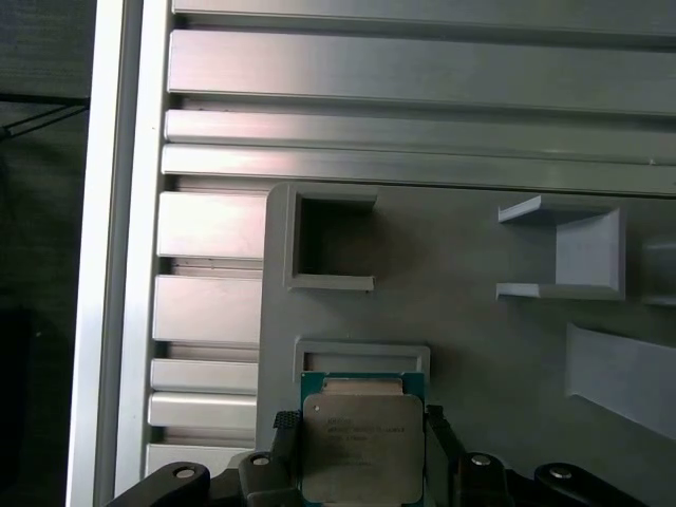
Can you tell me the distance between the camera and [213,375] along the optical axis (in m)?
0.20

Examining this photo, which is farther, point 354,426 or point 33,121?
point 33,121

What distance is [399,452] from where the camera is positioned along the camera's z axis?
143 mm

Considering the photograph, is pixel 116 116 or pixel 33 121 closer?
pixel 116 116

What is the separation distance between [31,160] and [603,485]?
131.6 cm

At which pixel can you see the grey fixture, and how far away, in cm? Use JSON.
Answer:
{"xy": [476, 349], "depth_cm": 19.0}

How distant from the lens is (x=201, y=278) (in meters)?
0.20

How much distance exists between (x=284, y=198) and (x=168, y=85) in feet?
0.27

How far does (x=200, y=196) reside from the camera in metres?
0.20

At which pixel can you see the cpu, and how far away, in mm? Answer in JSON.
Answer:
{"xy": [362, 448], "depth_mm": 143}

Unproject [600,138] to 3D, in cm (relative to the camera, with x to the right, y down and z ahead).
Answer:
(12.8, -5.8, 20.1)

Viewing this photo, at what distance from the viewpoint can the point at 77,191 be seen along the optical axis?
105.9 centimetres

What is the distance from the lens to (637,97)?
0.662ft

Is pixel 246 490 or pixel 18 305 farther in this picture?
pixel 18 305

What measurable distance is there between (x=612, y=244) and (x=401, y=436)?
0.345 ft

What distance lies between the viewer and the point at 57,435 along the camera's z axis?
1.02 meters

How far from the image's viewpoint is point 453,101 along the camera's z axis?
7.91 inches

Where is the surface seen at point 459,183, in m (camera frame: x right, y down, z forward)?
(0.059, -0.036, 0.199)

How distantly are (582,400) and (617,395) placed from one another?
0.106 feet
